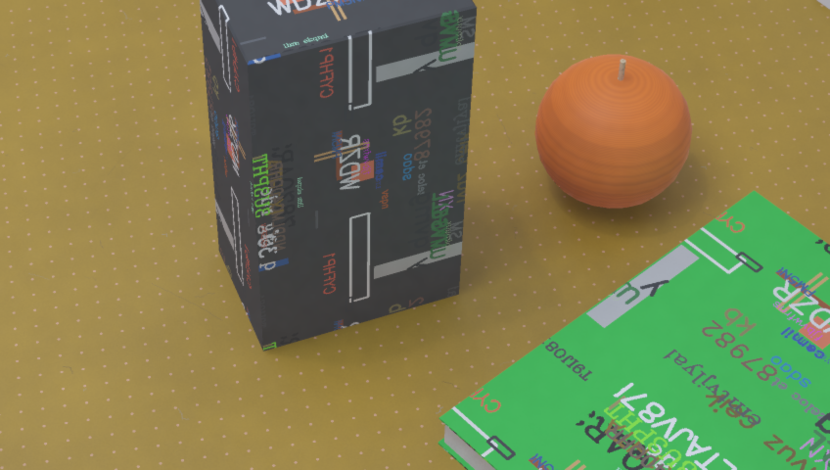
- the spot at pixel column 431, row 75 depth estimate: 0.71 m.
- range to the box at column 338, row 156: 0.72 m.
- the spot at pixel column 724, row 446 to the box at column 338, row 156 straight line: 0.19 m.
- sensor-to-spot at pixel column 291, row 112 distance: 0.69 m.
